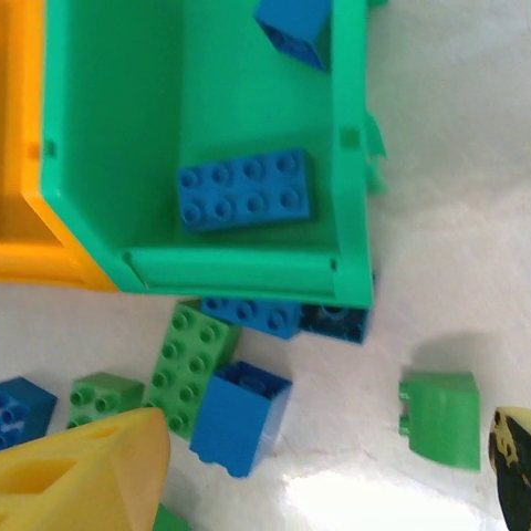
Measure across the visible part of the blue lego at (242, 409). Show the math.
True span ≈ 4.8 cm
Endpoints: (224, 466), (257, 367)
Span in pixels = √((257 - 224)² + (466 - 367)²) = 104 px
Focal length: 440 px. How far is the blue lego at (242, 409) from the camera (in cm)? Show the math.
Depth = focal length × true span / span in pixels = 440 × 4.8 / 104 = 20.3 cm
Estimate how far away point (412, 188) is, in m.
0.206
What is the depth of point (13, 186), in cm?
26.1
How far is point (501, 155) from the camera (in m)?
0.196
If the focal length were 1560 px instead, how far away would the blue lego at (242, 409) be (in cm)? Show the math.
Depth = focal length × true span / span in pixels = 1560 × 4.8 / 104 = 72.0 cm
